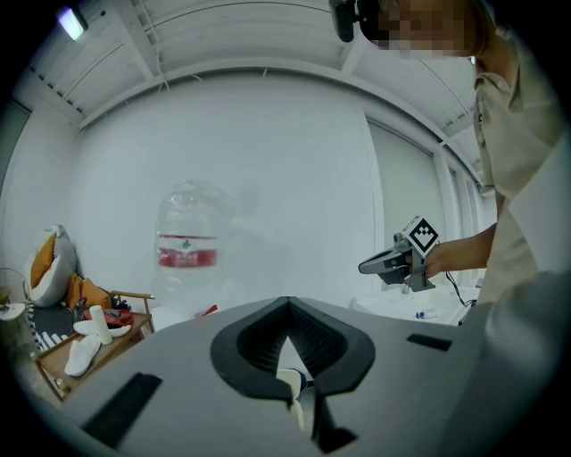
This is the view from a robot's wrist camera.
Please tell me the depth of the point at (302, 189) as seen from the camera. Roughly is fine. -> 32 inches.
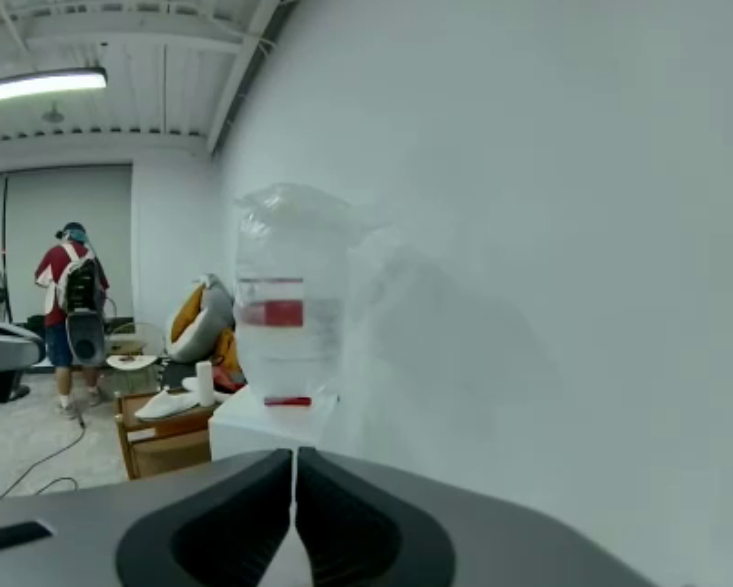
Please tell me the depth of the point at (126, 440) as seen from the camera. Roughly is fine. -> 24 inches.
